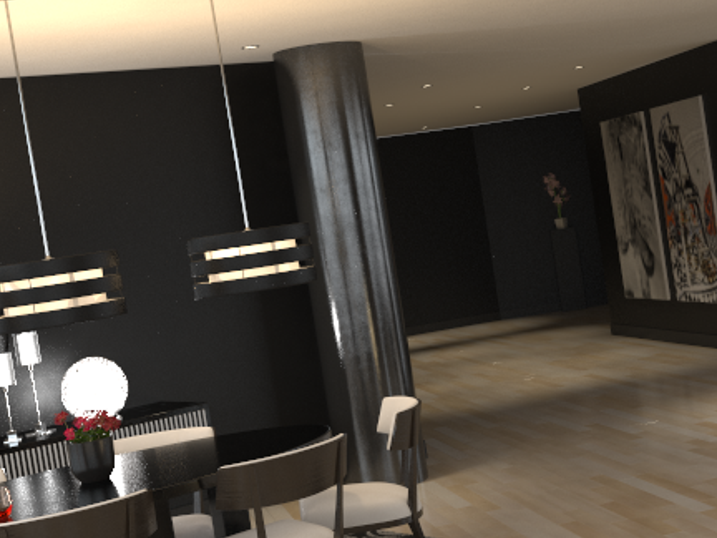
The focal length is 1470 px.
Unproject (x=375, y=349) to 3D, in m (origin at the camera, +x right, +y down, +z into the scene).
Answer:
(0.11, 0.49, 8.95)

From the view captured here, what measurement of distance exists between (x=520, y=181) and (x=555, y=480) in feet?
39.9

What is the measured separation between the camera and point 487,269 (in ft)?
66.7

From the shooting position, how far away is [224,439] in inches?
264

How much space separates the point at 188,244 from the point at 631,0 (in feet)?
12.1

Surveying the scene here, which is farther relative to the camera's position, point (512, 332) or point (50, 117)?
point (512, 332)

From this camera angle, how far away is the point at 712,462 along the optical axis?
26.7ft

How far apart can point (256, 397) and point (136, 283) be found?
1048 mm

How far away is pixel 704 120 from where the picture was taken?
12.7 metres

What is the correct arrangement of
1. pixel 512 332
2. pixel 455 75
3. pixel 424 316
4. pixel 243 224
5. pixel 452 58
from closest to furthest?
1. pixel 243 224
2. pixel 452 58
3. pixel 455 75
4. pixel 512 332
5. pixel 424 316

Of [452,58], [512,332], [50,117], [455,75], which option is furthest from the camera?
[512,332]

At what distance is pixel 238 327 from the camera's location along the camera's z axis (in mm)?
9222

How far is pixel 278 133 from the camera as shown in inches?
372

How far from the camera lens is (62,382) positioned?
8209mm

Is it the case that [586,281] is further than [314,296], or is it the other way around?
[586,281]

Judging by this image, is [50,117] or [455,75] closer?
[50,117]

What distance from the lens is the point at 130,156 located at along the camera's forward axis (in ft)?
29.2

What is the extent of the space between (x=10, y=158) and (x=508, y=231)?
40.8 ft

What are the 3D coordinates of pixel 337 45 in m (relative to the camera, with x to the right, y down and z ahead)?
(-0.12, -1.34, 8.91)

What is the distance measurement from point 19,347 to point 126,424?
27.8 inches

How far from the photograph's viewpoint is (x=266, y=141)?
30.8ft

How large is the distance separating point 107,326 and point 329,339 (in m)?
1.30

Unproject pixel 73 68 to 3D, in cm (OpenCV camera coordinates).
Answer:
(-159, -113, 858)
